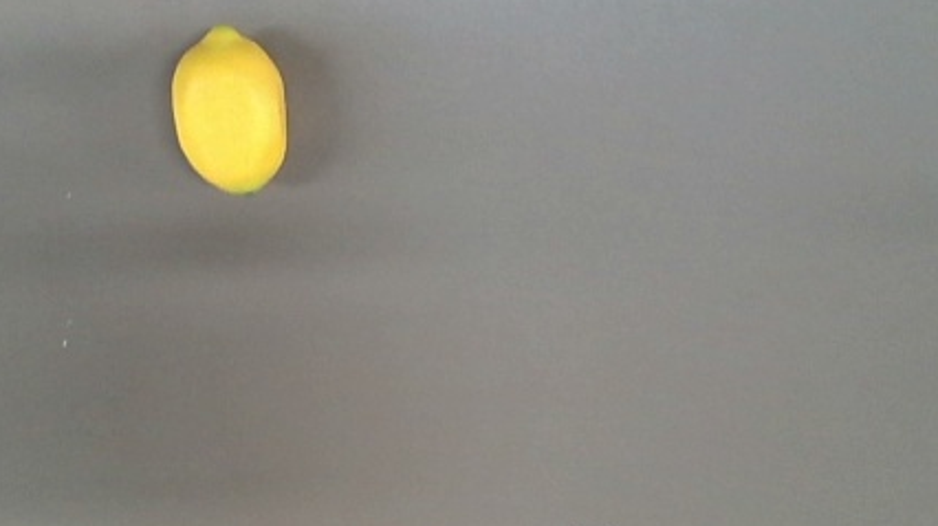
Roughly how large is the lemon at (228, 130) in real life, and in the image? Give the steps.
True span ≈ 8.8 cm
Opposite edges: (228, 27), (228, 192)
Span in the image = 192 - 27 = 165 px
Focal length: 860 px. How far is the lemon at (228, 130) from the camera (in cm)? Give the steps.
Distance = focal length * true span / span in the image = 860 * 8.8 / 165 = 45.9 cm
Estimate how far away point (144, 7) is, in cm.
48.6
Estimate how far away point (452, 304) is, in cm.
53.5
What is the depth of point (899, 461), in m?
0.57
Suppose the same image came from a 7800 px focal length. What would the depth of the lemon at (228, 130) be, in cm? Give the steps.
Distance = focal length * true span / span in the image = 7800 * 8.8 / 165 = 416.0 cm
